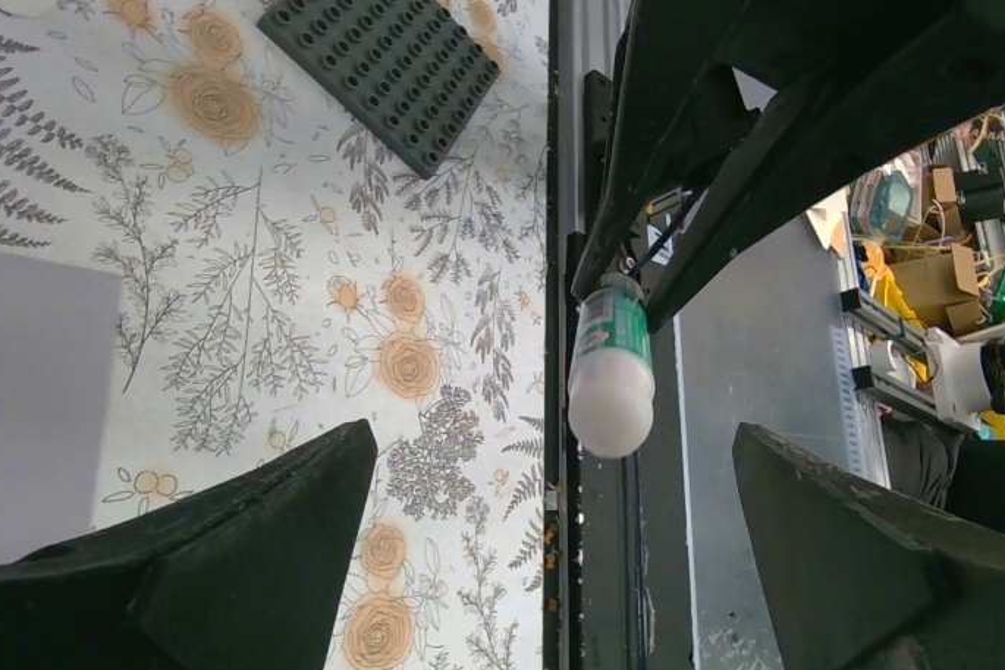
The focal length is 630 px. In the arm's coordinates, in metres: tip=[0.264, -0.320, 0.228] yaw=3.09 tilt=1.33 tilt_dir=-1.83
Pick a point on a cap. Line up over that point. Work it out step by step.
Cap: pixel (622, 282)
Where the gripper would land: (549, 437)
Offset right in the picture: about 0.024 m
Offset up in the picture: about 0.050 m
Picture right, in the arm's axes = (cos(yaw), sin(yaw)) = (cos(3.09), sin(3.09)) = (-0.999, 0.052)
Picture up, in the arm's axes = (-sin(yaw), cos(yaw)) = (-0.052, -0.999)
Move = offset right * picture right + offset up * picture up = 0.024 * (-0.999, 0.052) + 0.050 * (-0.052, -0.999) = (-0.027, -0.049) m
Target = tip + move = (0.264, -0.320) + (-0.027, -0.049) = (0.237, -0.369) m
Length of the move = sqrt((-0.027)^2 + (-0.049)^2) = 0.056 m
Already lined up (within 0.02 m)? 0.056 >= 0.02, so no
